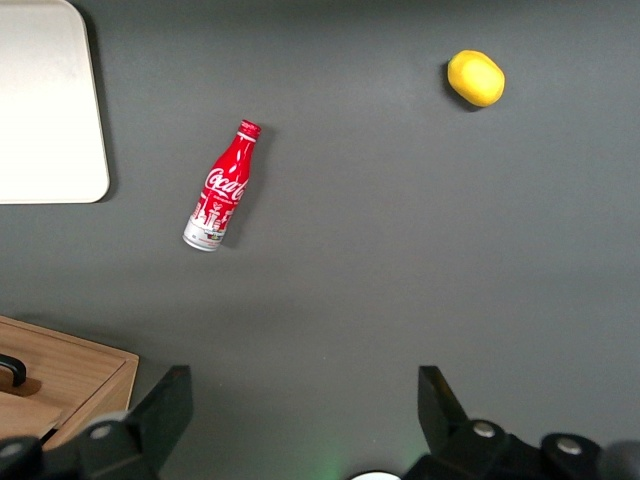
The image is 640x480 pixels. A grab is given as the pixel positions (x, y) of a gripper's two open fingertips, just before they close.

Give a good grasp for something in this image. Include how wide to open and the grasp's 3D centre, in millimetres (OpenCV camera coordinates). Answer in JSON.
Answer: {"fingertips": [[456, 103], [490, 55]], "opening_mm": 75, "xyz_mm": [204, -220, 525]}

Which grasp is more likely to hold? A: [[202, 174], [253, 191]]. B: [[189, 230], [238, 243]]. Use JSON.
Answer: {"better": "A", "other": "off_balance"}

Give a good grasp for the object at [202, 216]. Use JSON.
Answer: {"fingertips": [[203, 175], [249, 197]]}

